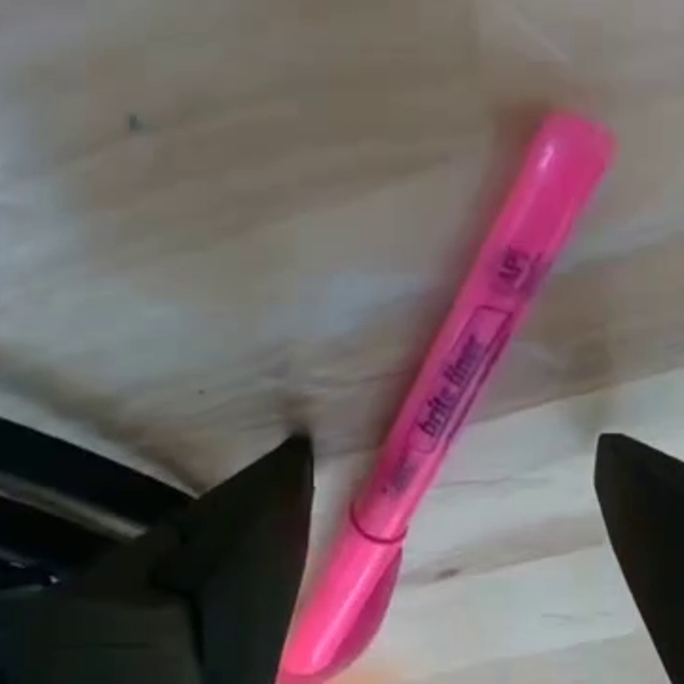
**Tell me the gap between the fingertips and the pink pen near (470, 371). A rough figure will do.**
0.02 m in a straight line.

